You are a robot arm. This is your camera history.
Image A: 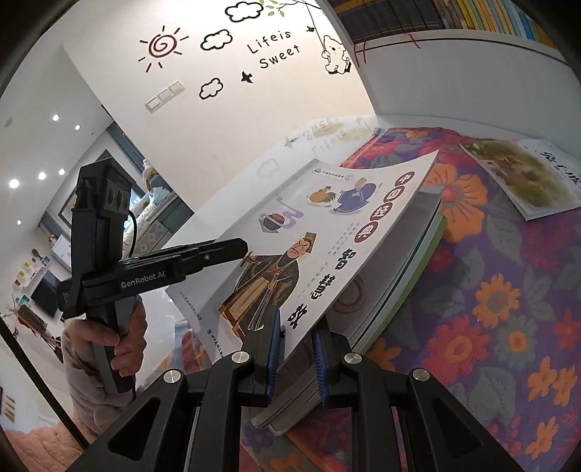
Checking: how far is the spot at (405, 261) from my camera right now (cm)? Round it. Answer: 14
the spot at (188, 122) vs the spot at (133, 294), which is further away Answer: spot at (188, 122)
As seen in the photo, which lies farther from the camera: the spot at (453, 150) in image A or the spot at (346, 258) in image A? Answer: spot at (453, 150) in image A
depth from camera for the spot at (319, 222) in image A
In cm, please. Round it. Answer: 19
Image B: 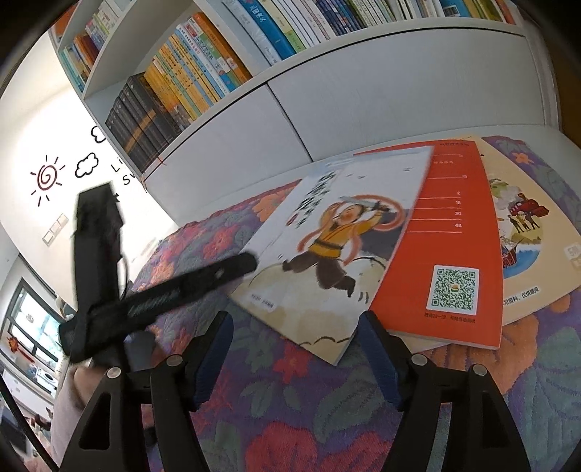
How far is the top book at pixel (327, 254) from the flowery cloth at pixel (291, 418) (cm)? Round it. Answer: 12
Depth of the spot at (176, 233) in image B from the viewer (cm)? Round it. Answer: 48
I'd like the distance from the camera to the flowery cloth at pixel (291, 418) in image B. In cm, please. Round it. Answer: 11
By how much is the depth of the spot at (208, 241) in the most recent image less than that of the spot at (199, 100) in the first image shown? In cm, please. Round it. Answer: 72
